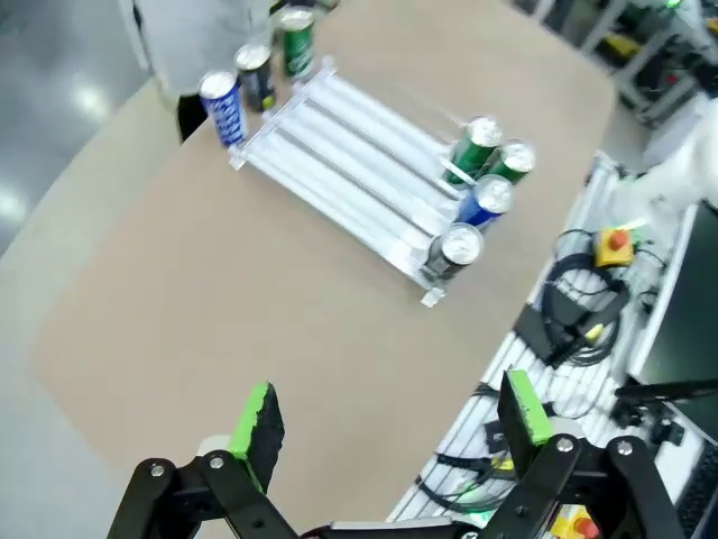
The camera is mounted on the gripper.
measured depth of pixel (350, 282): 578 mm
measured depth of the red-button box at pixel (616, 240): 698 mm
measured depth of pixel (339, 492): 508 mm
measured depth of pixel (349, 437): 528 mm
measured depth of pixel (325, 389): 541 mm
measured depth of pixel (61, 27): 1334 mm
